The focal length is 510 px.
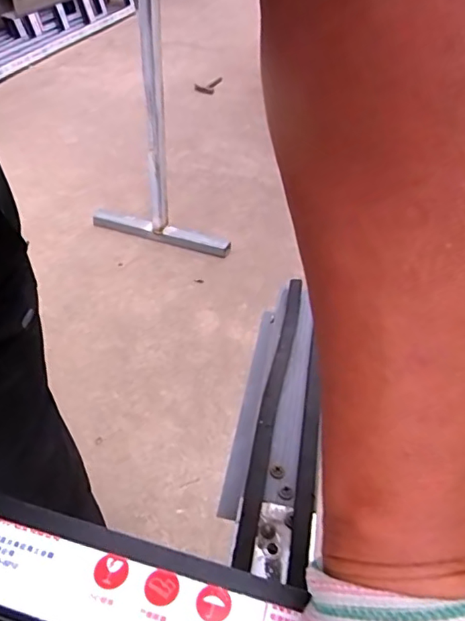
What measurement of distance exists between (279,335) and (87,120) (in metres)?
2.16

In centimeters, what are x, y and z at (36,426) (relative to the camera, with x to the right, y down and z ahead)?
(-22.2, 13.1, 57.7)

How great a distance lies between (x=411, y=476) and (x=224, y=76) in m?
2.65

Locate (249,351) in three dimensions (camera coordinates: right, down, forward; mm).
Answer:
(45, 110, 1369)

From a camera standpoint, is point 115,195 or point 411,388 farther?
point 115,195

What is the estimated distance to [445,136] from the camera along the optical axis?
0.403 ft

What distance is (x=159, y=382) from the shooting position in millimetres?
1269

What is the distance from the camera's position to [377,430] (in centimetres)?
14.5

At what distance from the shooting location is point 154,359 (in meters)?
1.32

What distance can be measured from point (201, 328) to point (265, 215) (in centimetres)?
56.9

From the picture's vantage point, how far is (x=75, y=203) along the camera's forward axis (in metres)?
1.75

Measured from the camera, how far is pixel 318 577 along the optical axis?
164mm

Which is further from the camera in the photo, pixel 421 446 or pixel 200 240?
pixel 200 240

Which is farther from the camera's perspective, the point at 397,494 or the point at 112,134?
the point at 112,134

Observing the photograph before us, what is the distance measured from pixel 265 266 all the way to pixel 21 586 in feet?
4.61

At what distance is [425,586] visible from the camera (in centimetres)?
14.5

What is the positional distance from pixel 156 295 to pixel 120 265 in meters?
0.19

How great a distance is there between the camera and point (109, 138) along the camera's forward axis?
214.1cm

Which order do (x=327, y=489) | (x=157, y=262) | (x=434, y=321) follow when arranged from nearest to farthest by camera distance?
(x=434, y=321) → (x=327, y=489) → (x=157, y=262)

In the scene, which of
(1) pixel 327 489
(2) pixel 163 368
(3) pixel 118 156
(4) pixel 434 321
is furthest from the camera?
(3) pixel 118 156

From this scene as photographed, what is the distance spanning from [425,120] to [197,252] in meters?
1.49

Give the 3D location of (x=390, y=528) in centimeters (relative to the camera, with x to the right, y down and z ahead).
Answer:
(4.6, 6.3, 14.7)

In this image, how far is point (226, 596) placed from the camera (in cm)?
19.1
